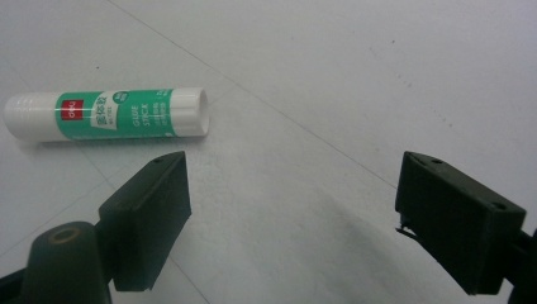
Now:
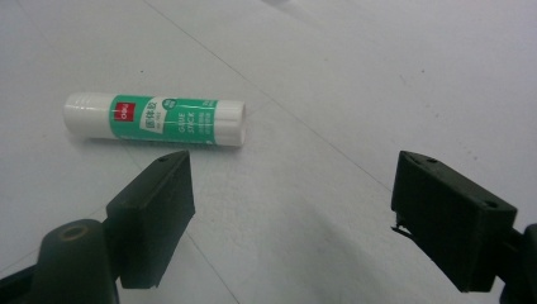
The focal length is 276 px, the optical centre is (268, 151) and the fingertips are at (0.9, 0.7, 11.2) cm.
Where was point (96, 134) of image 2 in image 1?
[46, 138]
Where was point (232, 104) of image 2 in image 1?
[189, 91]
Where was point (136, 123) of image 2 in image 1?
[86, 121]
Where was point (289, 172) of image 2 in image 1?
[257, 158]
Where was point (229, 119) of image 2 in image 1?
[186, 107]
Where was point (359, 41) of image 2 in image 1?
[325, 16]
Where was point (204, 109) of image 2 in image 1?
[158, 99]
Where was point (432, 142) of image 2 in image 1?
[406, 113]
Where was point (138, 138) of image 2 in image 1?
[92, 137]
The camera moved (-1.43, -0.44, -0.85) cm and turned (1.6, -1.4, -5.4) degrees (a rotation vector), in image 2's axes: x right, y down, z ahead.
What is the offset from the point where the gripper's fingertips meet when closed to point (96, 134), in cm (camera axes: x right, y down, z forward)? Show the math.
Match in image 1: (46, 138)
Lens distortion: small
Corrected for the turn = (46, 138) rotated by (-1.6, 1.4, 5.4) degrees = (59, 126)
Parallax in x = 59 - 96 = -37 px
Pixels from centre = 59 - 268 = -209 px
Depth = (focal length · move right - pixels from centre · move ahead) / parallax = (276 · (-1.43) - (-209) · (-0.85)) / (-37) = (-394.68 - 177.65) / (-37) = -572.33 / (-37) = 15.5 cm
Right of the camera = (x - centre x) · depth / focal length = (96 - 268) · 15.5 / 276 = -9.7 cm
Down from the camera = (y - centre y) · depth / focal length = (134 - 151) · 15.5 / 276 = -1.0 cm
From the fingertips = (right, down, depth) - fingertips = (-9.7, -1.0, 15.5) - (0.9, 0.7, 11.2) = (-10.6, -1.7, 4.3) cm
Between the fingers? no
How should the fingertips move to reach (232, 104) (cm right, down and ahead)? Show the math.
Match in image 1: (189, 91)
Lens distortion: small
Corrected for the turn = (189, 91) rotated by (-1.6, 1.4, 5.4) degrees = (202, 93)
Parallax in x = 202 - 232 = -30 px
Pixels from centre = 202 - 268 = -66 px
Depth = (focal length · move right - pixels from centre · move ahead) / parallax = (276 · (-1.43) - (-66) · (-0.85)) / (-30) = (-394.68 - 56.1) / (-30) = -450.78 / (-30) = 15.0 cm
Right of the camera = (x - centre x) · depth / focal length = (232 - 268) · 15.0 / 276 = -2.0 cm
Down from the camera = (y - centre y) · depth / focal length = (104 - 151) · 15.0 / 276 = -2.6 cm
From the fingertips = (right, down, depth) - fingertips = (-2.0, -2.6, 15.0) - (0.9, 0.7, 11.2) = (-2.9, -3.3, 3.8) cm
Between the fingers? no
